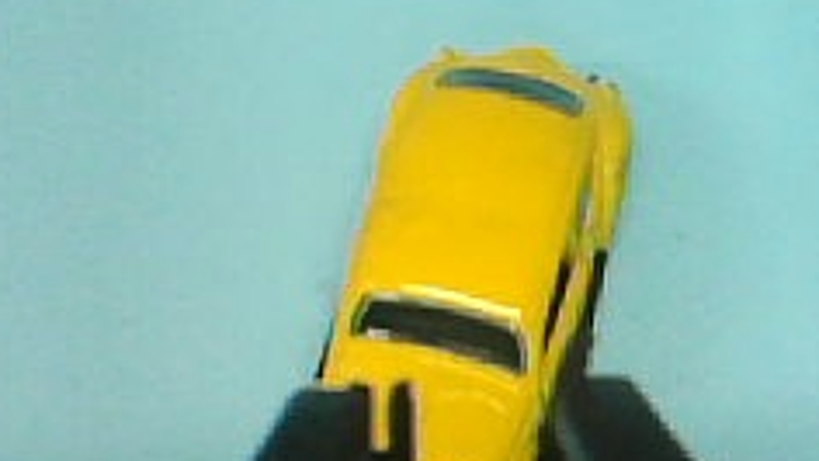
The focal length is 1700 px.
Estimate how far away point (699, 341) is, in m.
0.32
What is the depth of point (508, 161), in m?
0.28
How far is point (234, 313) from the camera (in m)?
0.32
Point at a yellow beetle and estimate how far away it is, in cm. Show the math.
Location: (497, 192)
Opposite edges: (344, 287), (580, 347)
Size in the image = √((580 − 344)² + (347 − 287)²) = 244 px
True size ≈ 4.0 cm
Depth = focal length × true size / size in the image = 1700 × 4.0 / 244 = 27.9 cm
